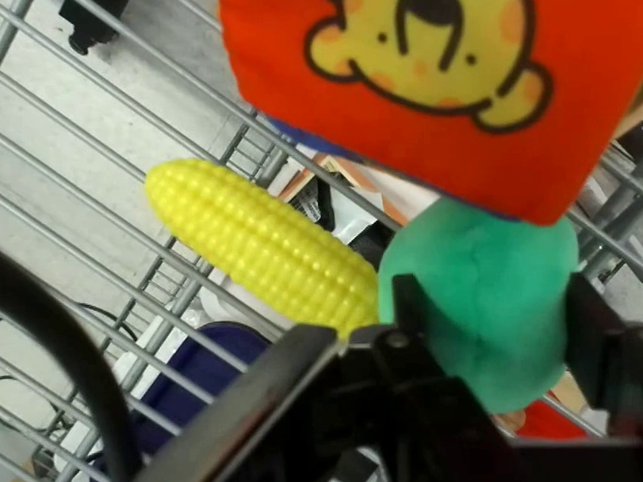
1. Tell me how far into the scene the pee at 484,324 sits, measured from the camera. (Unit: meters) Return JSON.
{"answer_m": 0.145}
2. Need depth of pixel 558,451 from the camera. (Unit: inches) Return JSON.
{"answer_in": 3.5}
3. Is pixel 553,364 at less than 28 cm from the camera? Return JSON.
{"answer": true}
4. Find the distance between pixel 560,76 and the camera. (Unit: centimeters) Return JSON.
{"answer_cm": 9.3}
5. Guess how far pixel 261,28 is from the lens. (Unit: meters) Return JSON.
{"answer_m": 0.115}
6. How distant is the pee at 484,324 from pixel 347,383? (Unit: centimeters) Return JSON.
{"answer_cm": 4.6}
